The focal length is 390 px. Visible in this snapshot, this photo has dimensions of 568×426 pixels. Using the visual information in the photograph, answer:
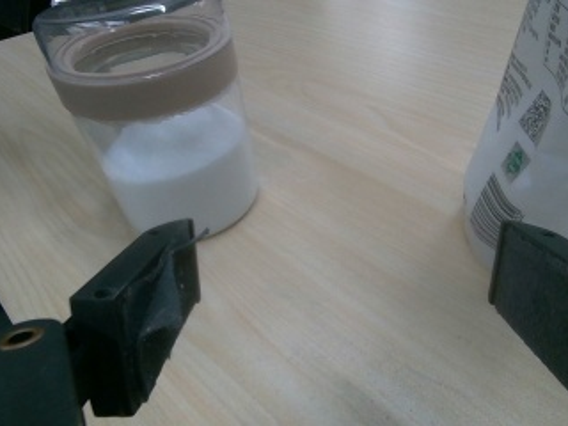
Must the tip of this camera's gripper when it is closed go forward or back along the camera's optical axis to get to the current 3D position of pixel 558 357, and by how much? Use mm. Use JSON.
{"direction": "back", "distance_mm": 41}

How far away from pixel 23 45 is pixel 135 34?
0.38 meters

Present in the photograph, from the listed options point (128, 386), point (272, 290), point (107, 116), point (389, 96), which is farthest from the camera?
point (389, 96)

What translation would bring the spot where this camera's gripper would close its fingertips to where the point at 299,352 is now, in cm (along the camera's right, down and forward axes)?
(-0.9, 5.2, 5.0)

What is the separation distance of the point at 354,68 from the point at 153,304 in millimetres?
331

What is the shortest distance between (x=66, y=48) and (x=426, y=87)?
25.8 centimetres

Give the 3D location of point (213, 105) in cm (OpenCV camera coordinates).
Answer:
(-3.0, -4.7, 17.1)

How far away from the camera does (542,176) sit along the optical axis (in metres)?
0.13

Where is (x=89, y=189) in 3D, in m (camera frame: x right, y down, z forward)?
(-0.126, -0.016, 0.260)

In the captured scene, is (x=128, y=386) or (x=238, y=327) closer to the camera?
(x=128, y=386)

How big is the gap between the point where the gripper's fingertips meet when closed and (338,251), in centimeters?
8.8

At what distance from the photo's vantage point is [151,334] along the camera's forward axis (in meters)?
0.07

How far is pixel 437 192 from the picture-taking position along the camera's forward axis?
0.728ft

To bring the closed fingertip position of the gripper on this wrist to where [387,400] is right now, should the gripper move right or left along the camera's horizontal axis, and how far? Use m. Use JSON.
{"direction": "right", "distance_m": 0.023}

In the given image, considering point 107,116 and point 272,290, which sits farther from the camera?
point 272,290

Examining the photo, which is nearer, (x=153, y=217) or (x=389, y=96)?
(x=153, y=217)

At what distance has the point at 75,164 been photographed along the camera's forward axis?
0.28m

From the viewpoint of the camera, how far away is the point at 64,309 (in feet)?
0.62

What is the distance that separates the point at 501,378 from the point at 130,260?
143mm

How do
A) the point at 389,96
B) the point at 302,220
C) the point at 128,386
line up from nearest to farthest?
the point at 128,386, the point at 302,220, the point at 389,96

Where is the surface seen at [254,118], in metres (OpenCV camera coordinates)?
(-0.022, -0.075, 0.306)

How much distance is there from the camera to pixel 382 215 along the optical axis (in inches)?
8.37

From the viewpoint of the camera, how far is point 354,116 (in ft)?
0.96

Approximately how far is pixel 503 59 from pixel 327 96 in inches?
6.73

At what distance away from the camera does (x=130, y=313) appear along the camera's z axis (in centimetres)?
6.7

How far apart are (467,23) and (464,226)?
31.4 centimetres

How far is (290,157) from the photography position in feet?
0.86
